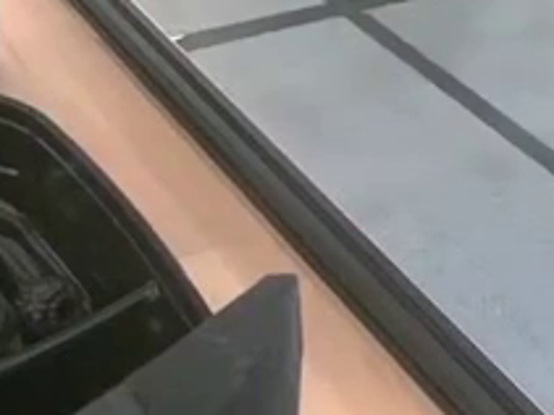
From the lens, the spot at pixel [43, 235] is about 14.5 in away.
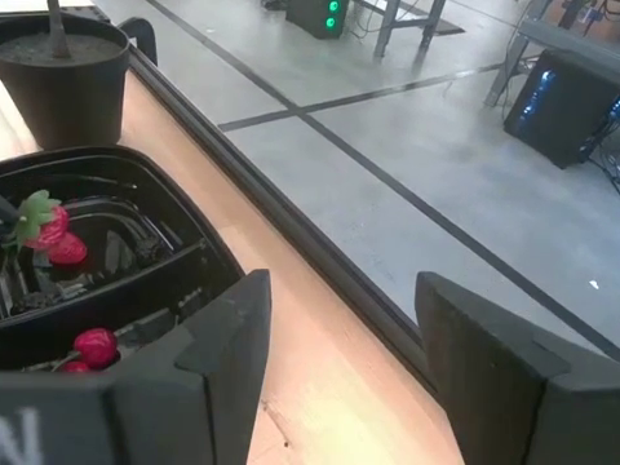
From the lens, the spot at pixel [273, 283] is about 13.2 in away.
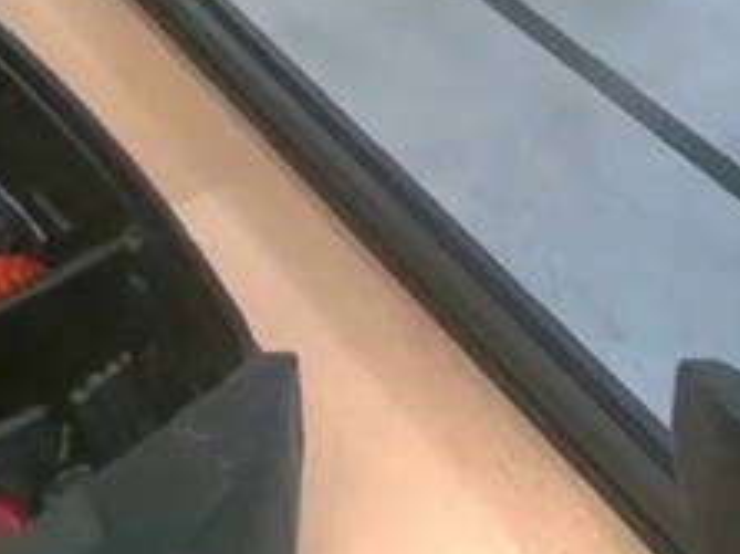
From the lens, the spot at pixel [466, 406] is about 12.7 in away.
